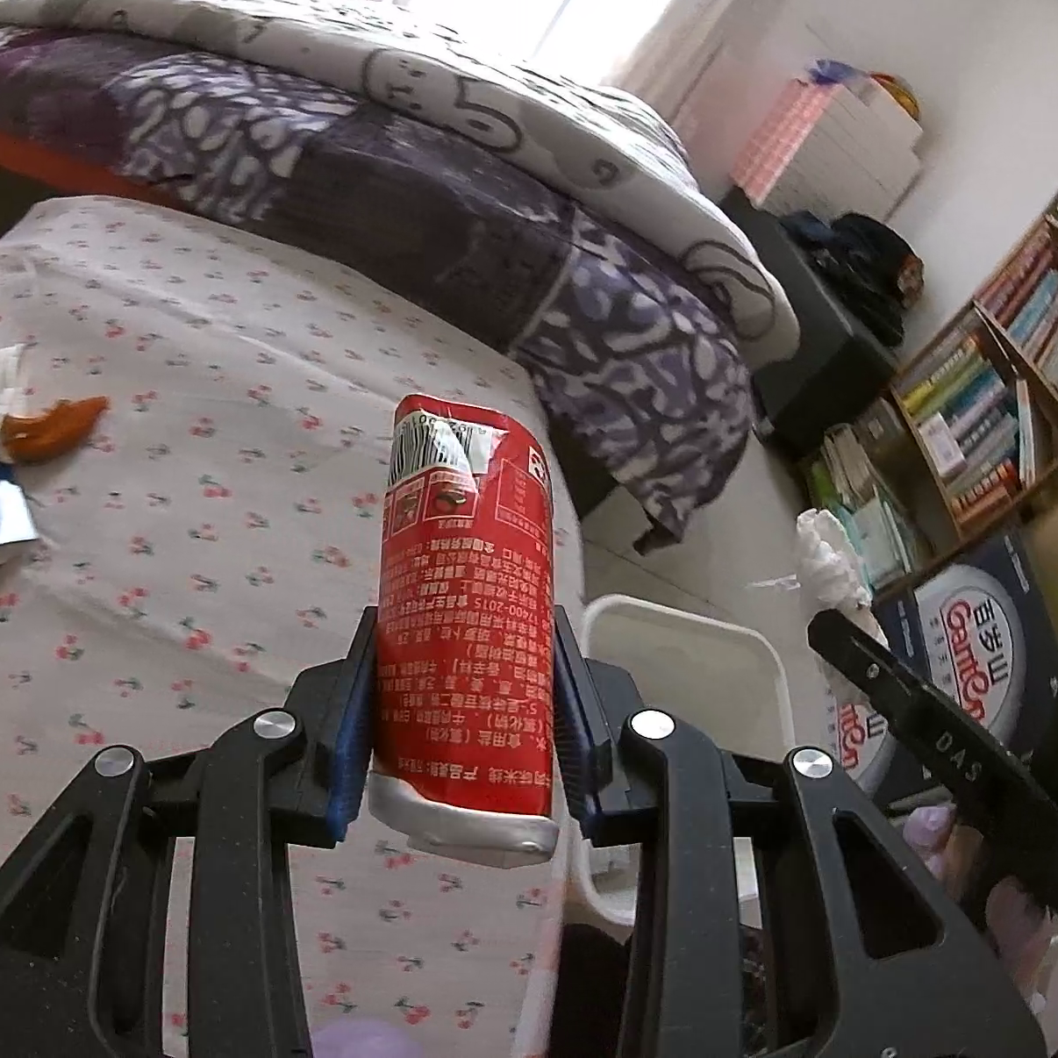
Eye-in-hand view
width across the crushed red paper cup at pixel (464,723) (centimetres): 3.2
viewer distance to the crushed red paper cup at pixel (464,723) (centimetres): 8.3
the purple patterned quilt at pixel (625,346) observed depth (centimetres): 48.1
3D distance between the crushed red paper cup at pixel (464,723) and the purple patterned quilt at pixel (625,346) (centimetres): 45.9
